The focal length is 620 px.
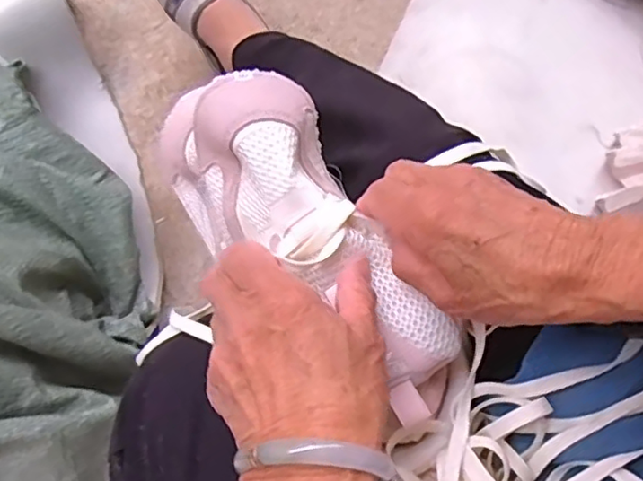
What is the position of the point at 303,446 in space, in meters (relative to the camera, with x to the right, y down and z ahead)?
(-0.007, 0.081, 0.242)

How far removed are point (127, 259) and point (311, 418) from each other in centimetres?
43.6

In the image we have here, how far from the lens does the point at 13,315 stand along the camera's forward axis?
464 mm

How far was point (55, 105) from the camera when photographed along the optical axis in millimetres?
738

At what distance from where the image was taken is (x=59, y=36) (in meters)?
0.727

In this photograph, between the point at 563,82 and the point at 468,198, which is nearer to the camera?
the point at 468,198

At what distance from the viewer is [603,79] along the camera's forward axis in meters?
0.772

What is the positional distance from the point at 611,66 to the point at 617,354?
578 millimetres

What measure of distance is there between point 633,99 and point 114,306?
0.658 meters

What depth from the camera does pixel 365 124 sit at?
0.429 metres

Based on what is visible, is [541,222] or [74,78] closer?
[541,222]

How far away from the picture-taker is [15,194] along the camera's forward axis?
559mm

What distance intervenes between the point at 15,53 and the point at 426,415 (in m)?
0.643

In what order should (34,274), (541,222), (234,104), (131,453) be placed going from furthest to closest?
(34,274), (131,453), (234,104), (541,222)

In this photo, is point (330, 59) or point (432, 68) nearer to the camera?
point (330, 59)

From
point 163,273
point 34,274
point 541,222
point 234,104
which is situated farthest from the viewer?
point 163,273

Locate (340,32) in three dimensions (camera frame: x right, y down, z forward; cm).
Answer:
(2.5, -26.5, 78.6)

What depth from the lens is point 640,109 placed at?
2.477 ft

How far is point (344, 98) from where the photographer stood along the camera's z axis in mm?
474

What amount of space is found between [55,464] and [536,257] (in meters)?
0.384

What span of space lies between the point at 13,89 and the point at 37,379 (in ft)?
1.090

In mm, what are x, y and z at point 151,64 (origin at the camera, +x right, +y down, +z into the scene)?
(-218, -226, 792)

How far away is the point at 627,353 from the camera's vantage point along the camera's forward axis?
31.2cm
